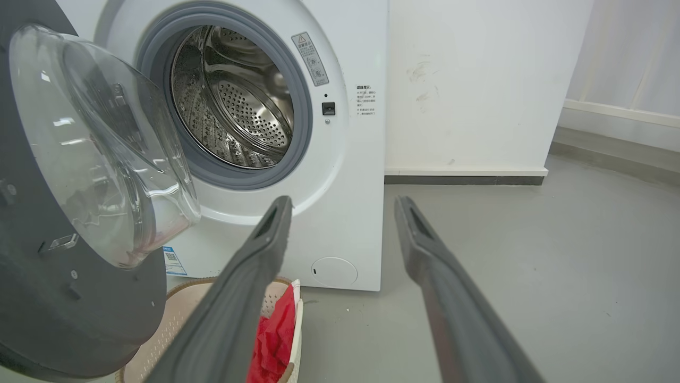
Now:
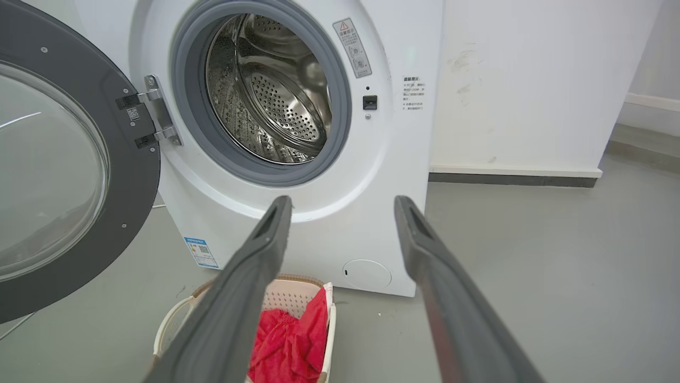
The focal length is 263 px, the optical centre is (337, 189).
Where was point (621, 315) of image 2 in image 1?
[565, 298]
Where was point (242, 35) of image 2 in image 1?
[209, 44]
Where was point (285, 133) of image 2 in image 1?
[254, 139]
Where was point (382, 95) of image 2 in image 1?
[339, 102]
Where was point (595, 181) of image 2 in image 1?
[542, 179]
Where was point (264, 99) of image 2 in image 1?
[232, 106]
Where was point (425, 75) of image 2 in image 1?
[375, 83]
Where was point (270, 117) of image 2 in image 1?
[238, 124]
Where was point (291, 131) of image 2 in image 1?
[260, 137]
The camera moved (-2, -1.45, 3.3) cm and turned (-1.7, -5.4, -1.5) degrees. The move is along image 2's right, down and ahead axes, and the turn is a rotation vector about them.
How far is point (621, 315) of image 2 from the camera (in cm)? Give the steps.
Same point in image 1: (565, 298)
Lens distortion: too large to triangulate
Estimated depth ≈ 54.7 cm
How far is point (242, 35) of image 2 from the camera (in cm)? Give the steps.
Same point in image 1: (209, 44)
Lens distortion: small
Corrected for the turn = (209, 44) rotated by (1.7, 5.4, 1.5) degrees = (240, 37)
Disparity in x = 240 - 242 = -2 px, too small to triangulate
Estimated depth ≈ 74.3 cm
